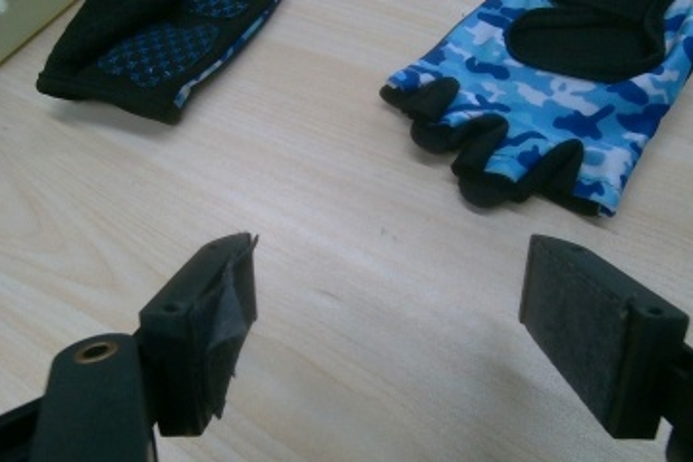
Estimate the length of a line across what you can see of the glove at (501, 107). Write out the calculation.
Real span ~ 8.8 cm
Edge pixels: (399, 107), (668, 107)
Apparent span = 668 - 399 = 269 px
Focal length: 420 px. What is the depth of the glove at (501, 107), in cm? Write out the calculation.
Distance = focal length * real span / apparent span = 420 * 8.8 / 269 = 13.7 cm
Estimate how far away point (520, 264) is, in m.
0.131
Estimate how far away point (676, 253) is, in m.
0.127
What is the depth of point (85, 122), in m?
0.188
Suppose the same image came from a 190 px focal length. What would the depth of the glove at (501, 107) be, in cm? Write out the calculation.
Distance = focal length * real span / apparent span = 190 * 8.8 / 269 = 6.2 cm
